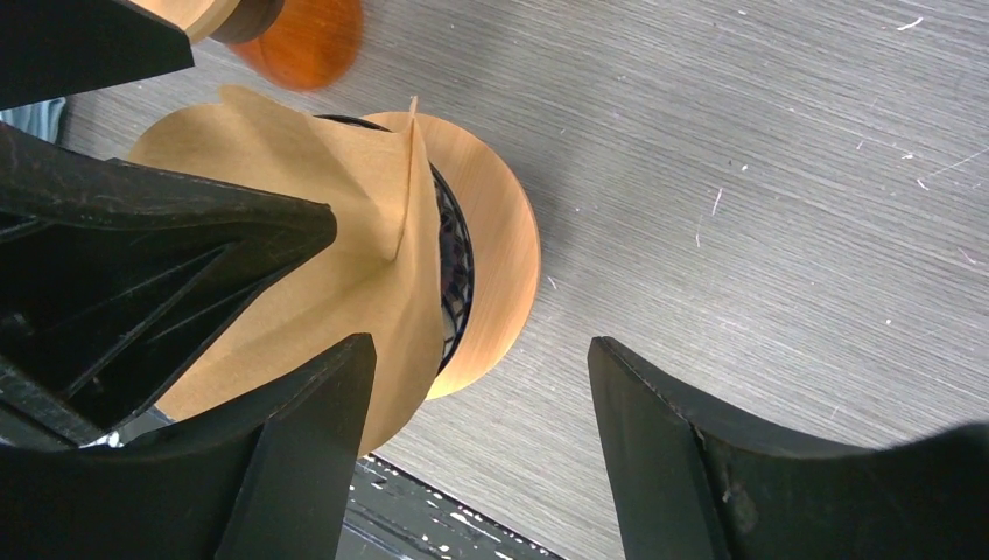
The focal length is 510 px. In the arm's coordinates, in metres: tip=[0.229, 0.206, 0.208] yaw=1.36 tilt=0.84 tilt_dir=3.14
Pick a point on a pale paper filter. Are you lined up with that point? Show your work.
Pale paper filter: pixel (238, 140)
Where the gripper would land if it went straight down: (510, 323)
Error right in the image ≈ -0.069 m
Error up in the image ≈ 0.061 m
Image right, in the arm's axes = (cos(yaw), sin(yaw)) = (cos(1.36), sin(1.36)) = (0.209, 0.978)
Image up, in the arm's axes = (-sin(yaw), cos(yaw)) = (-0.978, 0.209)
Move = error right × image right + error up × image up = -0.069 × (0.209, 0.978) + 0.061 × (-0.978, 0.209) = (-0.074, -0.055) m
Goal = tip + move = (0.229, 0.206) + (-0.074, -0.055) = (0.155, 0.151) m
Distance to move = √((-0.074)² + (-0.055)²) = 0.092 m
Lined up (within 0.02 m)? 0.092 ≥ 0.02, so no
